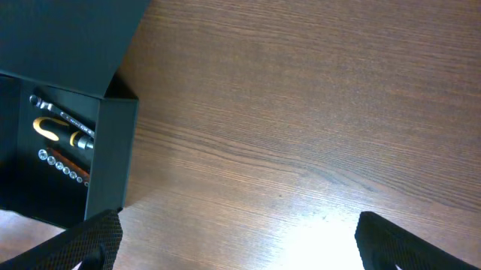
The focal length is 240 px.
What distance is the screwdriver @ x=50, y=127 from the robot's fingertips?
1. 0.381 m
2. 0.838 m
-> 1. 0.381 m
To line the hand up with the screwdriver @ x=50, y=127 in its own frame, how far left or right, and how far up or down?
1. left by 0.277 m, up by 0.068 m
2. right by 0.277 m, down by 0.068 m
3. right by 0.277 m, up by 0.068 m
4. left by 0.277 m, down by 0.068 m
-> 4. left by 0.277 m, down by 0.068 m
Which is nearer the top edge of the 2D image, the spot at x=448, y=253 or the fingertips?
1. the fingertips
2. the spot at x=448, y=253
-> 1. the fingertips
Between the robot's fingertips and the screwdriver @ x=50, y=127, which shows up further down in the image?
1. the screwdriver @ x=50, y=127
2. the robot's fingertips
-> 2. the robot's fingertips
